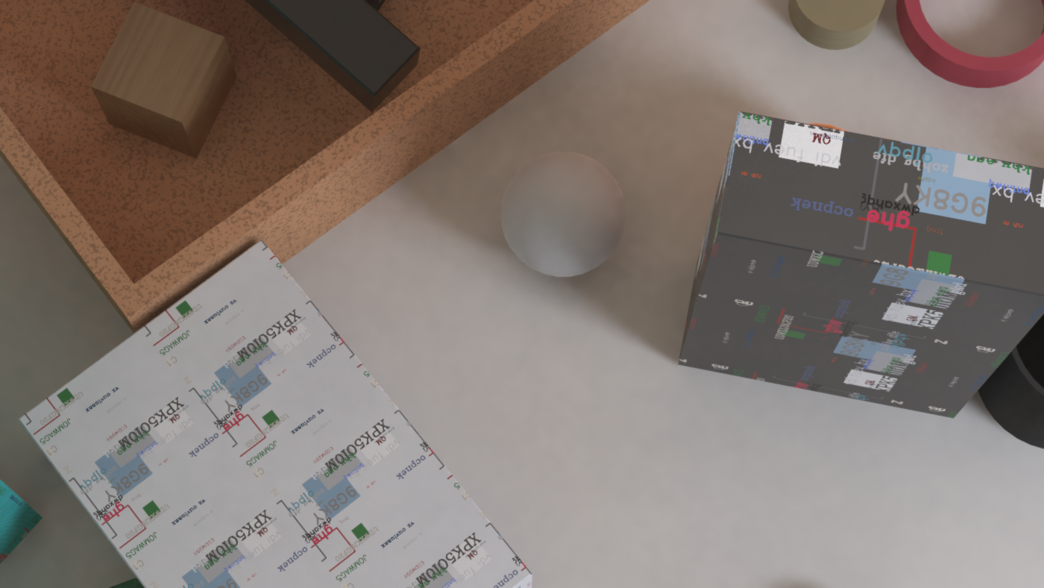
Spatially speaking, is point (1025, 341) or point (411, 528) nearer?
point (411, 528)

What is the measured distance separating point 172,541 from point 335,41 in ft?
0.899

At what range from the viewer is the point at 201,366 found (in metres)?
1.038

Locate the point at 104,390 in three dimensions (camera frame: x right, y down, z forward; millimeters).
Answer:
(-210, 48, 1034)

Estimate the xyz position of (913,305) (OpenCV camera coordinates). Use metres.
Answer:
(0.179, 0.005, 0.939)

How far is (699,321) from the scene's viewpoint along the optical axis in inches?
40.45

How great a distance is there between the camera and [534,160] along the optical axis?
1.090 meters

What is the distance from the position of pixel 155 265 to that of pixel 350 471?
0.601 feet

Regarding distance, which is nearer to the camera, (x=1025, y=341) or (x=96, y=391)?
(x=96, y=391)

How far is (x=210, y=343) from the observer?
104.1 cm

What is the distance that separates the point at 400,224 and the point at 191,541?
221 mm

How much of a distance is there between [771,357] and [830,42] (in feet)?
0.665

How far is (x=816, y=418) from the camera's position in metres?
1.100

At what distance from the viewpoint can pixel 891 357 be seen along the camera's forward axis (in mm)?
1019

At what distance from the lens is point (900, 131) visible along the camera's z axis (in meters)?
1.149

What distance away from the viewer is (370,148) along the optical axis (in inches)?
42.06
